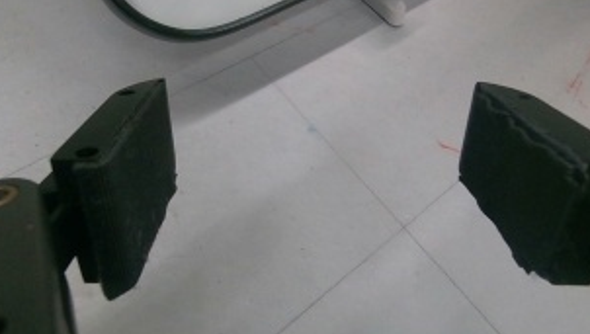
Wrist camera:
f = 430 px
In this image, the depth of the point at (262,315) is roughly 13.0 cm.
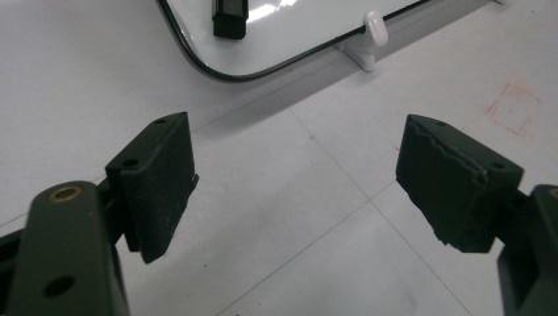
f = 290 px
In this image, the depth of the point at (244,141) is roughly 17.1 cm.
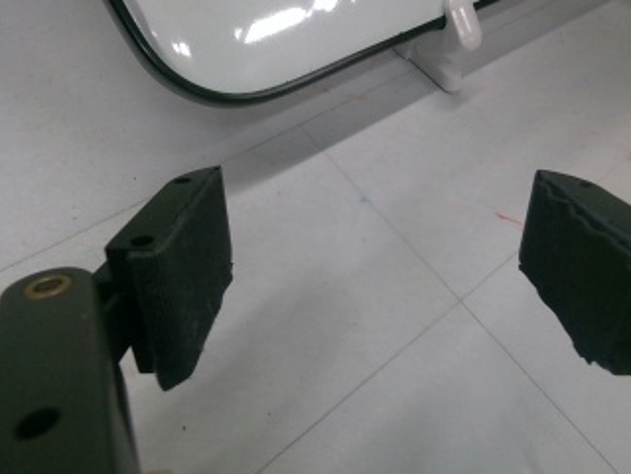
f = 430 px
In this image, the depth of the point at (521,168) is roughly 17.1 cm.
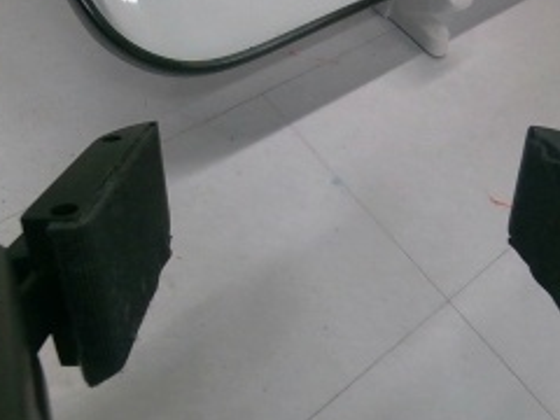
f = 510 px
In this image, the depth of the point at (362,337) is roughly 13.7 cm.
